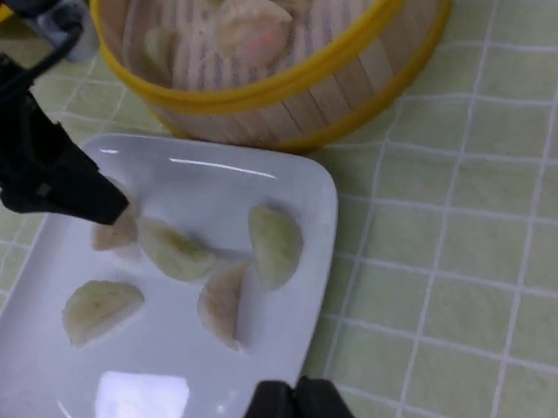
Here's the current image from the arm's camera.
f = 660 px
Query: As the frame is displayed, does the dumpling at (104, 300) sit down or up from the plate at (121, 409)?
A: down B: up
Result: B
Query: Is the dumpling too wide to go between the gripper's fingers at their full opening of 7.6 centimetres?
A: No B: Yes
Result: A
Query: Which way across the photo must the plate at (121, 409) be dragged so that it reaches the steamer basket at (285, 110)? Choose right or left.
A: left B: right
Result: B
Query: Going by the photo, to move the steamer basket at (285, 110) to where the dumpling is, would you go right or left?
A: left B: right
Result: A
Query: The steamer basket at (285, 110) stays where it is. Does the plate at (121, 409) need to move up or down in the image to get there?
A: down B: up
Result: B
